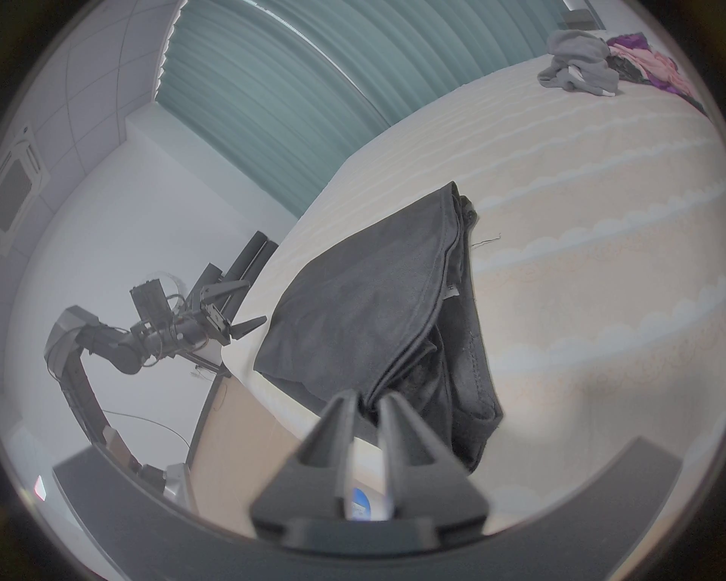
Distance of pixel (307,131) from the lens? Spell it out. one thousand four hundred millimetres
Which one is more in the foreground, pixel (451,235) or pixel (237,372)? pixel (451,235)
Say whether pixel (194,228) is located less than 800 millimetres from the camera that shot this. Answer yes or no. no
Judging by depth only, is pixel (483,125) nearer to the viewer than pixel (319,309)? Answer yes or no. no
